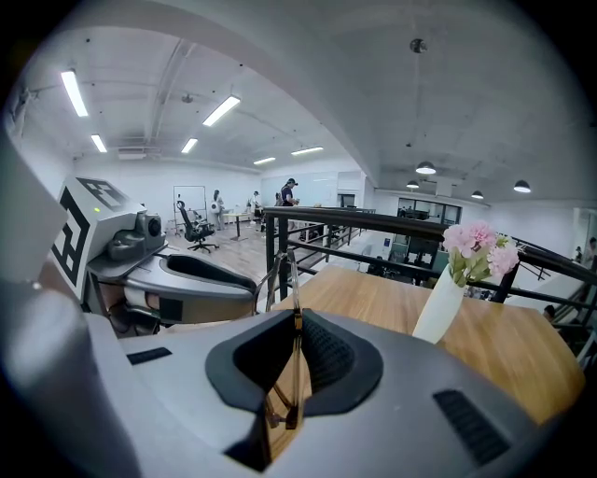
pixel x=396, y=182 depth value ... 4.82 metres
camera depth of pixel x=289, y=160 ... 5.06 metres
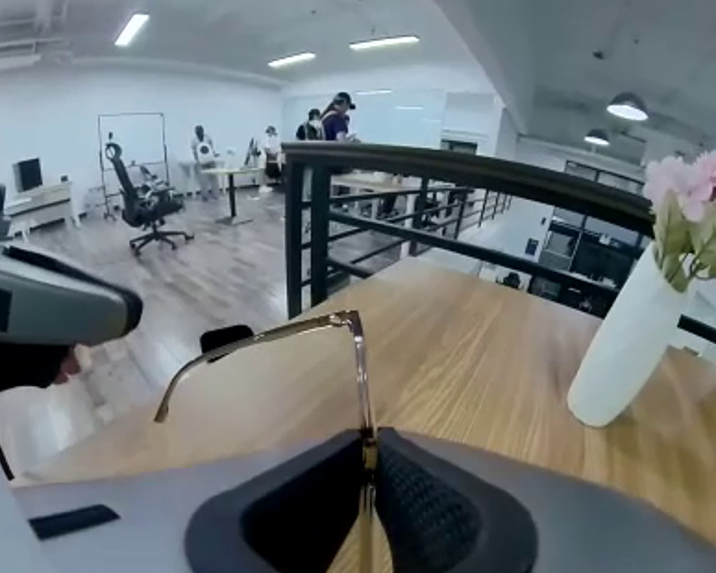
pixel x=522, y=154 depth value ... 5.02 metres
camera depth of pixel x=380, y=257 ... 2.00 metres
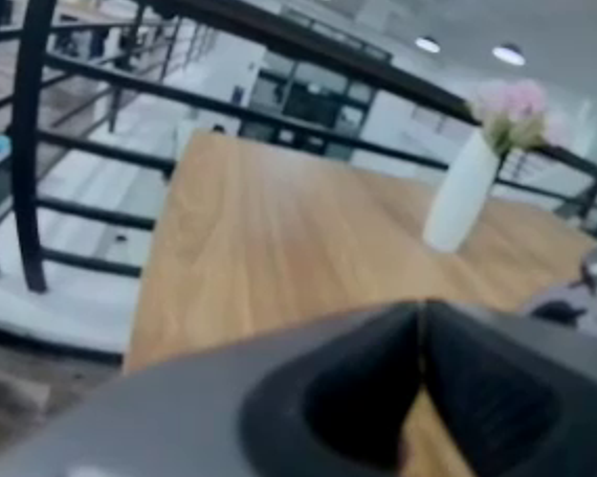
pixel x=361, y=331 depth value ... 0.09 metres
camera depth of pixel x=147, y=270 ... 0.30 metres
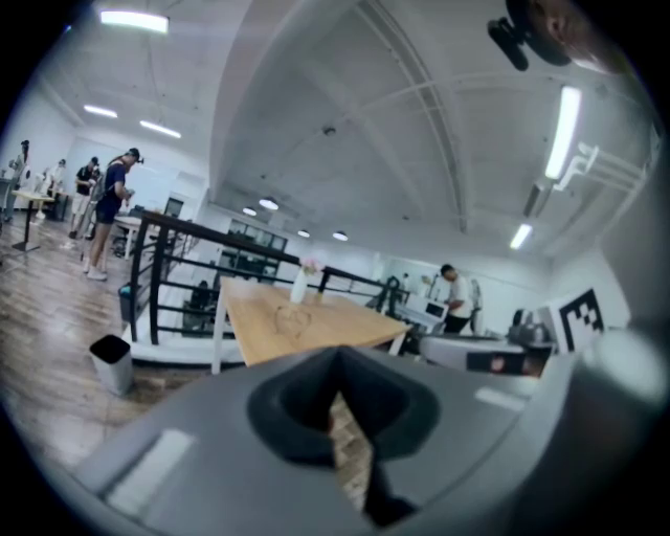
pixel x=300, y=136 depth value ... 2.65 metres
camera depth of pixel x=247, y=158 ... 3.36 metres
